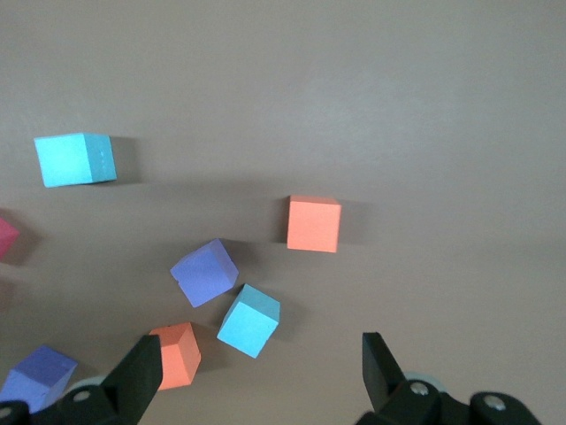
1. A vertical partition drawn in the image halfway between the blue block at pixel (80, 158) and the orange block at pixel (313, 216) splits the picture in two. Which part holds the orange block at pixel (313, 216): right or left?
right
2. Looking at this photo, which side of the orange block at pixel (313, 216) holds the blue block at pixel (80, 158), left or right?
left
